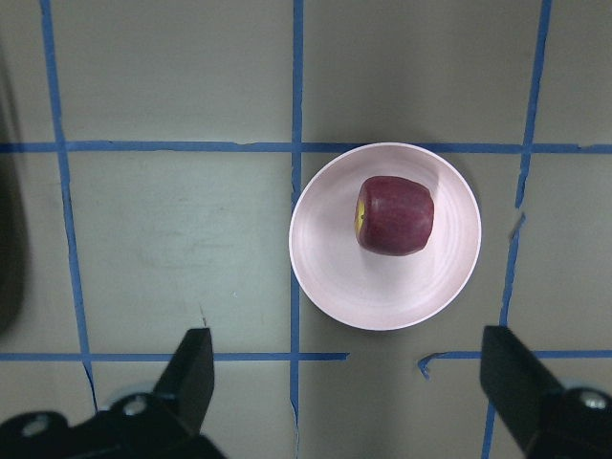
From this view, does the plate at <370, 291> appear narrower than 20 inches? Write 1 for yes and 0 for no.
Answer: 1
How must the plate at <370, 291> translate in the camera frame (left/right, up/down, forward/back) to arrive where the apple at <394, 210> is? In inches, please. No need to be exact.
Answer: right 0; up 3; back 4
